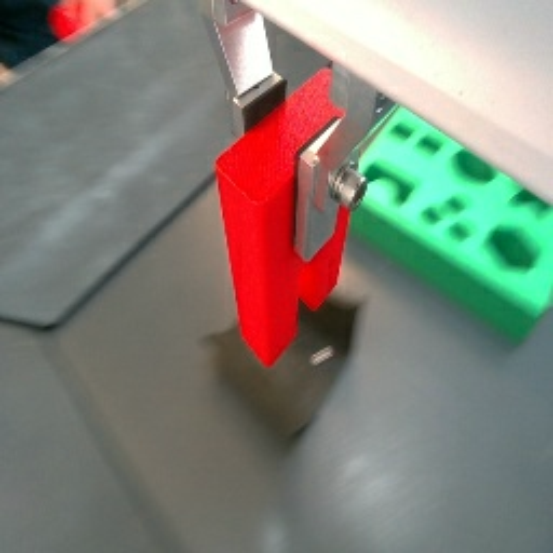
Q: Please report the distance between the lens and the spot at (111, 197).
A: 44.9 cm
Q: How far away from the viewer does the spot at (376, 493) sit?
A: 30.4 cm
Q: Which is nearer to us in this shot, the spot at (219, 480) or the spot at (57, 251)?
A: the spot at (219, 480)
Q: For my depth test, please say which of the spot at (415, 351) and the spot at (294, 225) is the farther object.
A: the spot at (415, 351)
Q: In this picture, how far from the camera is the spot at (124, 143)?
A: 46.0 cm
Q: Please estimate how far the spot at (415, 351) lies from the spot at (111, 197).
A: 40.5 cm
